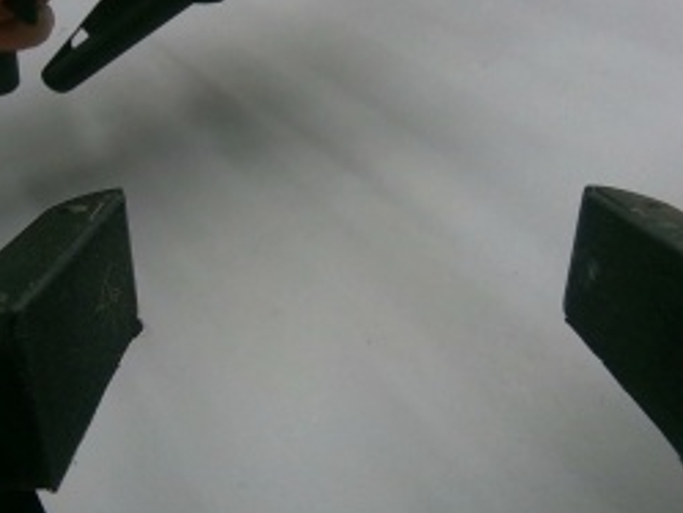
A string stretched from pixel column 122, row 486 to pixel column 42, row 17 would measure 18 centimeters.
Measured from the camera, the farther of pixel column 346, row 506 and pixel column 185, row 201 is pixel column 185, row 201.
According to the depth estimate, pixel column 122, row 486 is 20 centimeters from the camera.
